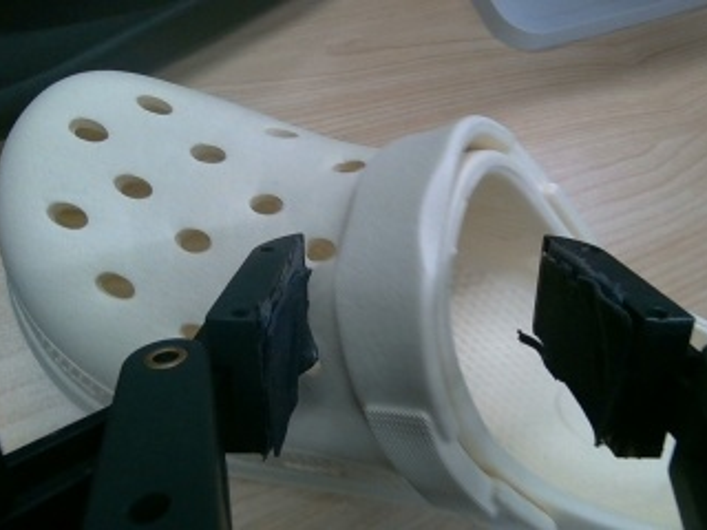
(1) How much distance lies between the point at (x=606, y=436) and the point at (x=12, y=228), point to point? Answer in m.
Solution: Approx. 0.146 m
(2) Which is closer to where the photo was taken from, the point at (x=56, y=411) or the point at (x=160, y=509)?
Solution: The point at (x=160, y=509)
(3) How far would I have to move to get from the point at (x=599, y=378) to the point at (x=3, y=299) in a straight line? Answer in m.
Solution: Approx. 0.190 m
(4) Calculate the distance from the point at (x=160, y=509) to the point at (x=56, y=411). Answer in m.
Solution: Approx. 0.142 m
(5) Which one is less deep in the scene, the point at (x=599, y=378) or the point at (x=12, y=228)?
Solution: The point at (x=599, y=378)
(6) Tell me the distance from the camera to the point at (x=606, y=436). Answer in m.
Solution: Approx. 0.078 m
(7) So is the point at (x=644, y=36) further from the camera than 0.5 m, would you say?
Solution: No
